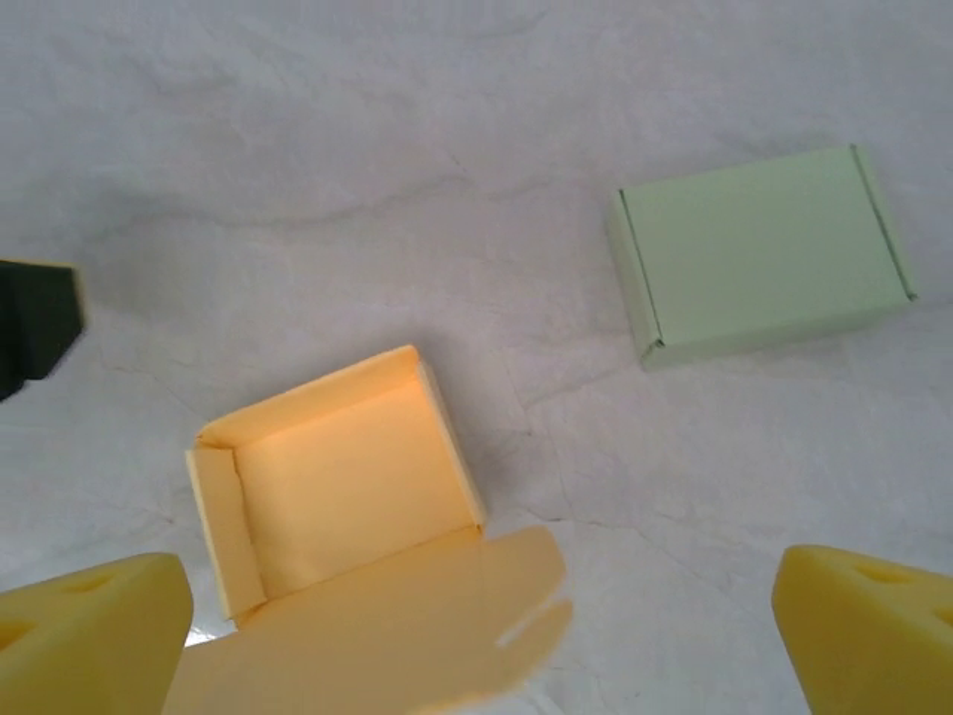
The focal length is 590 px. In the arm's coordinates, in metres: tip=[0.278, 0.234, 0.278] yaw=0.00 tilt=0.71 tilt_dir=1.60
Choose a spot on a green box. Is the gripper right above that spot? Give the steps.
Green box: pixel (776, 252)
Going straight down, the gripper lands at: (492, 528)
Error right in the image ≈ 0.169 m
Error up in the image ≈ 0.153 m
Image right, in the arm's axes = (cos(yaw), sin(yaw)) = (cos(0.00), sin(0.00)) = (1.000, 0.000)
Image up, in the arm's axes = (-sin(yaw), cos(yaw)) = (0.000, 1.000)
Move = error right × image right + error up × image up = 0.169 × (1.000, 0.000) + 0.153 × (0.000, 1.000) = (0.169, 0.153) m
Target = tip + move = (0.278, 0.234) + (0.169, 0.153) = (0.447, 0.387) m
Length of the move = √(0.169² + 0.153²) = 0.228 m
Lined up (within 0.02 m)? 0.228 ≥ 0.02, so no
